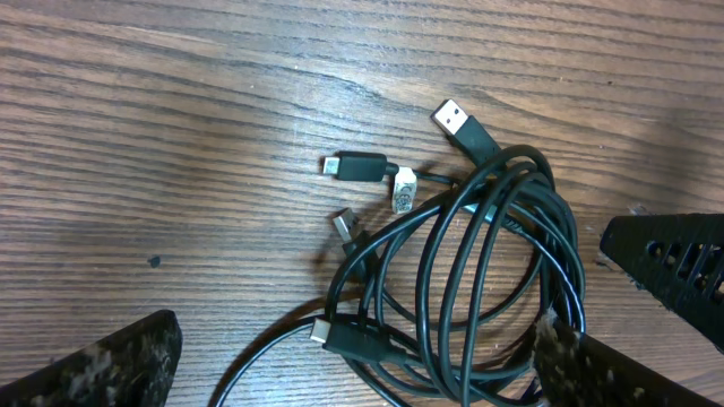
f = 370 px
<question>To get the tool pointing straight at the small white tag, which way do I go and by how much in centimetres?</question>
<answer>2.0 centimetres to the right and 1.0 centimetres up</answer>
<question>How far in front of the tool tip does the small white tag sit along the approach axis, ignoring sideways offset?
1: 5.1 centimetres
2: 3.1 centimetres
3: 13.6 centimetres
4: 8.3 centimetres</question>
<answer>4</answer>
